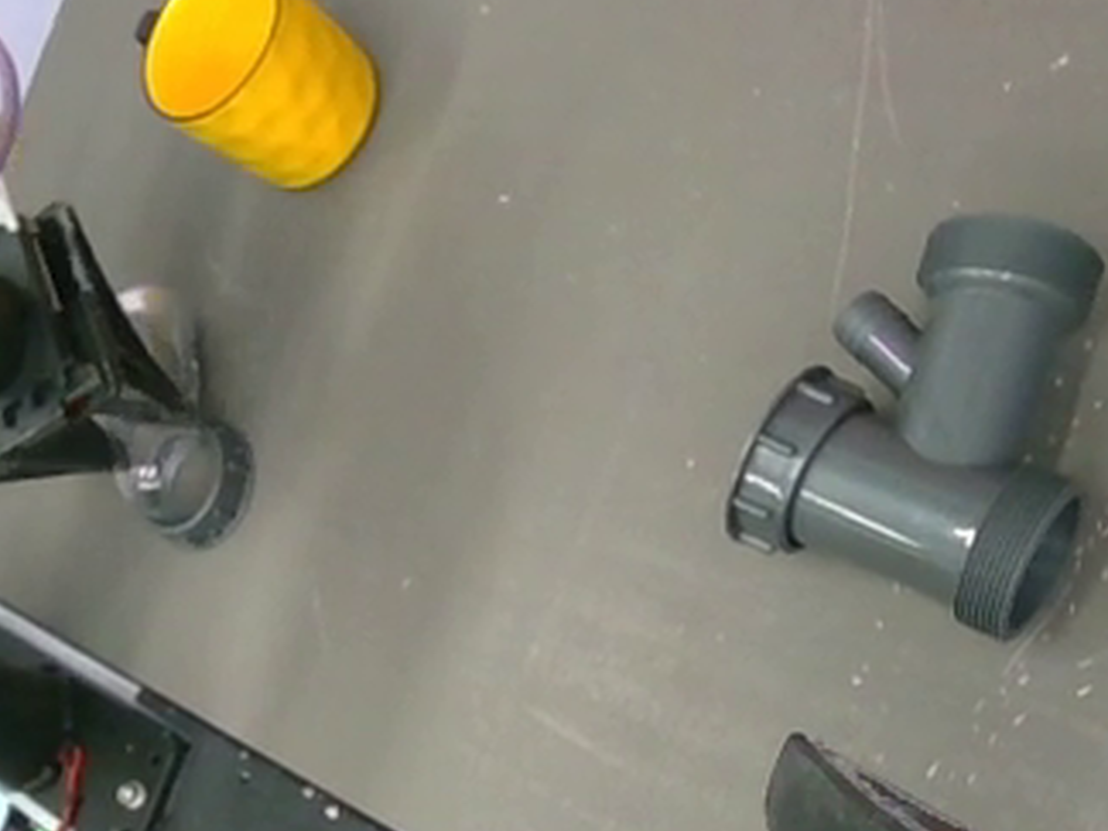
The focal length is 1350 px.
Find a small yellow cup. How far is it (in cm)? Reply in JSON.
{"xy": [251, 70], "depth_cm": 61.6}
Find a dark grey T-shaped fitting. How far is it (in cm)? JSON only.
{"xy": [928, 497], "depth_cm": 43.2}
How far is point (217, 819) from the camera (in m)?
0.65
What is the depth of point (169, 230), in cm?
76.0
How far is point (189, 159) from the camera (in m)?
0.76
